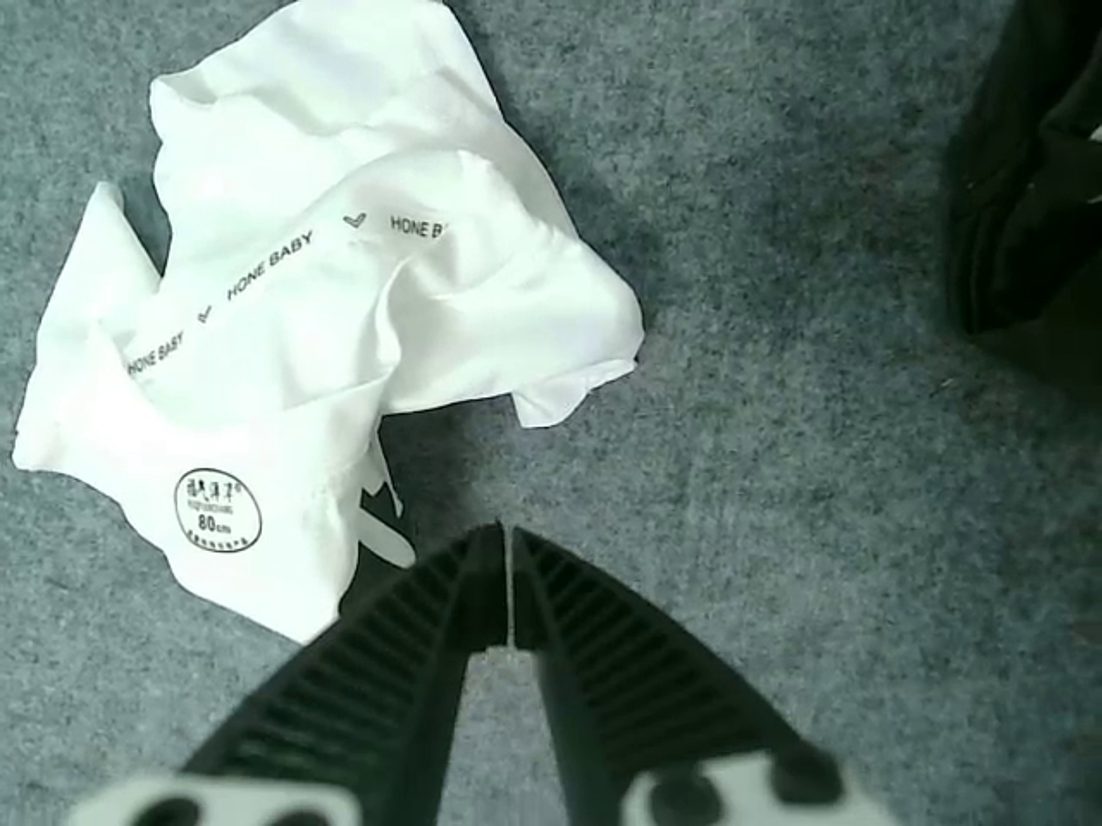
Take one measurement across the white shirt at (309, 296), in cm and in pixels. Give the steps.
Physical size ≈ 16.5 cm
Edge pixels: (93, 486), (508, 124)
Size in pixels = √((508 - 93)² + (486 - 124)²) = 551 px
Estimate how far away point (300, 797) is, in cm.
7.6
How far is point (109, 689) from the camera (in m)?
0.285
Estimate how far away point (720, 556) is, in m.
0.251
